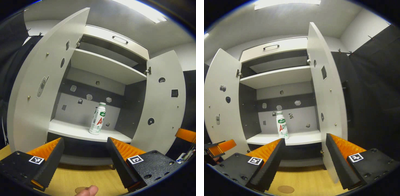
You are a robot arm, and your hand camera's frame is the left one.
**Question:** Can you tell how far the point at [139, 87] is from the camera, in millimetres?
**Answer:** 558 mm.

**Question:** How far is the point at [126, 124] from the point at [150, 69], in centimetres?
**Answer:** 46.8 cm.

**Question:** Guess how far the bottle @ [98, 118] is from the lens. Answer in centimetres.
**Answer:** 45.4 cm.

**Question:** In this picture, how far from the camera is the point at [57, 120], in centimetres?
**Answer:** 52.0 cm.

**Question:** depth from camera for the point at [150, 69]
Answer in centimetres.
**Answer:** 45.8 cm.

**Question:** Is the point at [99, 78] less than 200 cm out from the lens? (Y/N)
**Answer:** Y.

